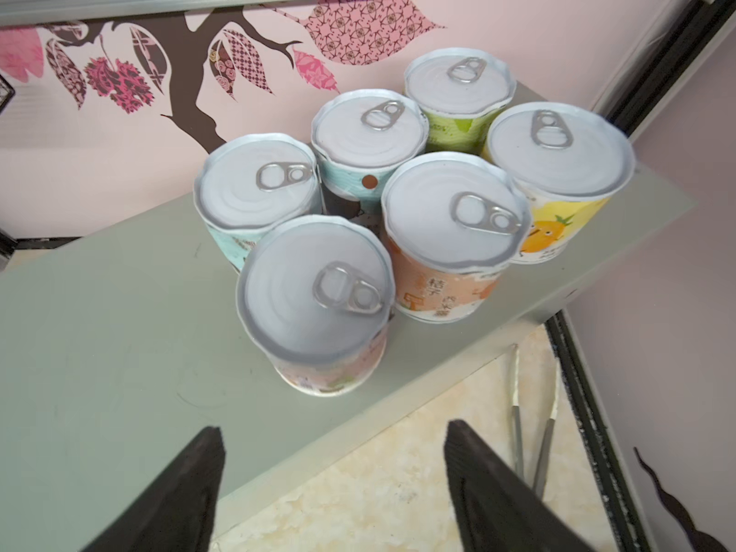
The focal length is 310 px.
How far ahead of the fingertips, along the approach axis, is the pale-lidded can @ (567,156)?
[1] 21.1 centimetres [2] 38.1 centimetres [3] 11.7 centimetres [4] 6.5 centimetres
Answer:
[3] 11.7 centimetres
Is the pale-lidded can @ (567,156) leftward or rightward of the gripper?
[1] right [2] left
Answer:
[1] right
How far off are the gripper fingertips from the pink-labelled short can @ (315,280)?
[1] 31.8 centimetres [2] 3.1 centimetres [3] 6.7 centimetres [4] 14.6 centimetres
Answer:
[3] 6.7 centimetres
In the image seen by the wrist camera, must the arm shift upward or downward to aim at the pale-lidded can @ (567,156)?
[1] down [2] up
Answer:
[2] up
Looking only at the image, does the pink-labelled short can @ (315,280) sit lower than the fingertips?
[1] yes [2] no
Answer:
[2] no
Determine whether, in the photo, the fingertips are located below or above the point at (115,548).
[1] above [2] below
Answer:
[1] above
